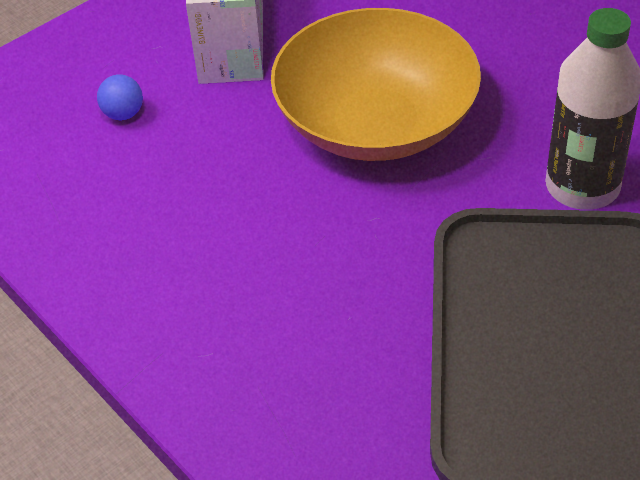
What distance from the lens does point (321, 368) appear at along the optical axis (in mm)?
910

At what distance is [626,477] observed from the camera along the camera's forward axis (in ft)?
2.742

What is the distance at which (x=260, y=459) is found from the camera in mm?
862

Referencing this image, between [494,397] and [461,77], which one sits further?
[461,77]

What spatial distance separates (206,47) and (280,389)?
0.345 meters

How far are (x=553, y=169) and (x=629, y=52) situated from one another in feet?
0.402

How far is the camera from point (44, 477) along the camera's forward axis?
73.41 inches

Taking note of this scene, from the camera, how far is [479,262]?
96.6 centimetres

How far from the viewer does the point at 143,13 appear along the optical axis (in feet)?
3.915

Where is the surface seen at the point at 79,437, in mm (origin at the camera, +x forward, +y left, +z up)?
(1908, 371, -304)

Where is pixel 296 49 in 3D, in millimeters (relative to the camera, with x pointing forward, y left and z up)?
(1082, 21, 166)

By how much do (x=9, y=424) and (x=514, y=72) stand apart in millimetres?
1137

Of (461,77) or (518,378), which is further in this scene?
(461,77)

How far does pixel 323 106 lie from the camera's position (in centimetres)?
108.7

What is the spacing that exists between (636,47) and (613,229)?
0.229 meters

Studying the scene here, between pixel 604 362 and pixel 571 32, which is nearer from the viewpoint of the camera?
pixel 604 362

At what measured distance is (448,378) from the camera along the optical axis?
89.5 centimetres
